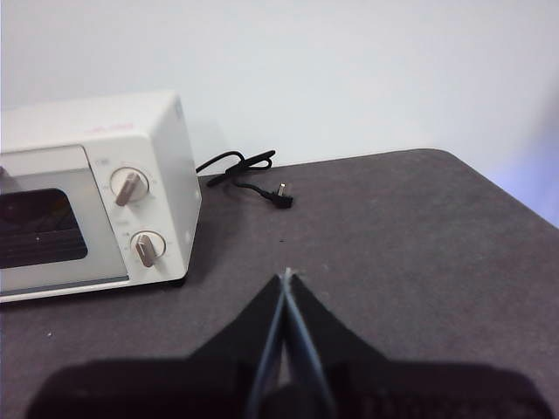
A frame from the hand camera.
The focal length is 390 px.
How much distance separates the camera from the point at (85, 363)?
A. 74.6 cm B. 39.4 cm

B.

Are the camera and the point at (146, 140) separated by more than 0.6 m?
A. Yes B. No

B.

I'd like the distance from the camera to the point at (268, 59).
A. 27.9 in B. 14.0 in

A.

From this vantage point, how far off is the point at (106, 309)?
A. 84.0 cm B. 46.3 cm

B.

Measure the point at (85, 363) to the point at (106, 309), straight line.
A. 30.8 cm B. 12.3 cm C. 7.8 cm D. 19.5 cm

C.

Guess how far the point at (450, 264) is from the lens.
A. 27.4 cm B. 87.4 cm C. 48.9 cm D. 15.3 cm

C.

